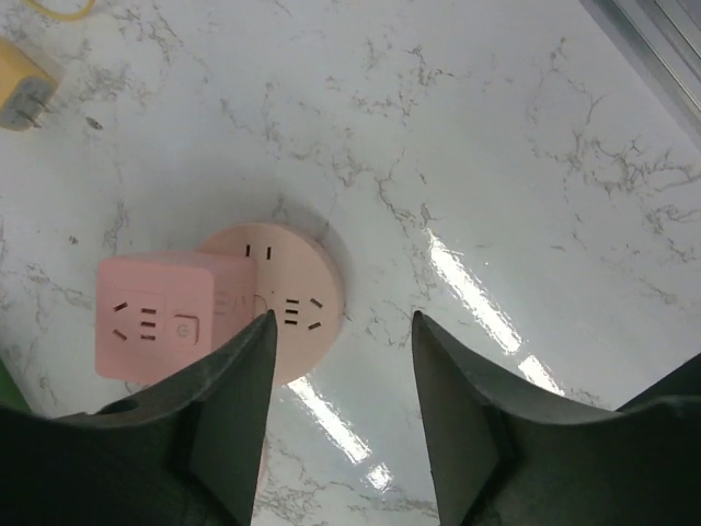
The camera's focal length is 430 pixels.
Could you estimate how far pixel <242, 412> is from the camera? Tell me briefly. -> 3.9 inches or so.
Depth of pixel <313, 232> from the viewer? Tell me briefly. -> 10.9 inches or so.
which is nearer, pixel <87, 393> or pixel <618, 102>
Answer in a sentence. -> Pixel <618, 102> is the nearer one.
For the log: distance between pixel <195, 201> and pixel <356, 373>? Tell me briefly. -> Best guess: 6.1 inches.
